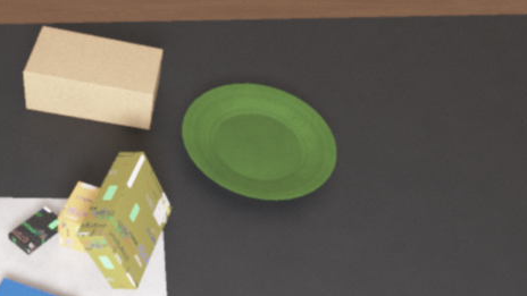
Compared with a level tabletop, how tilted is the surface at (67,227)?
89 degrees.
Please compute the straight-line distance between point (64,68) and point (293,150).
34 centimetres.
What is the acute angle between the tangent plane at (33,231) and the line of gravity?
90 degrees.
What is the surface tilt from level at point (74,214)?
0 degrees.
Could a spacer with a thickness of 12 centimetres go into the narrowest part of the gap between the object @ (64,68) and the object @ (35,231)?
Yes.
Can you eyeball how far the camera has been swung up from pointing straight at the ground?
45 degrees.
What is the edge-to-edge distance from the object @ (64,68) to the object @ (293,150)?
5 centimetres.
